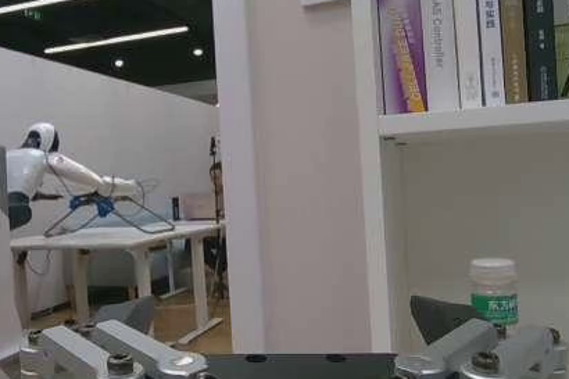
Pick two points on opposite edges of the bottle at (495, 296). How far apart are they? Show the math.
Real span ~ 4.0 cm
Opposite edges: (470, 298), (516, 296)
Apparent span = sqrt((516 - 470)**2 + (298 - 296)**2) = 46 px
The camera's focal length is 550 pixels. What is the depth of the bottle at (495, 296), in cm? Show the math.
Distance from the camera = focal length * real span / apparent span = 550 * 4.0 / 46 = 47.8 cm
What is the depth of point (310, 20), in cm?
77.6
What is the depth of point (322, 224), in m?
0.774
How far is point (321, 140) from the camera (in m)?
0.772
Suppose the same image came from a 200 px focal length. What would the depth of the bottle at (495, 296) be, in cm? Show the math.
Distance from the camera = focal length * real span / apparent span = 200 * 4.0 / 46 = 17.4 cm
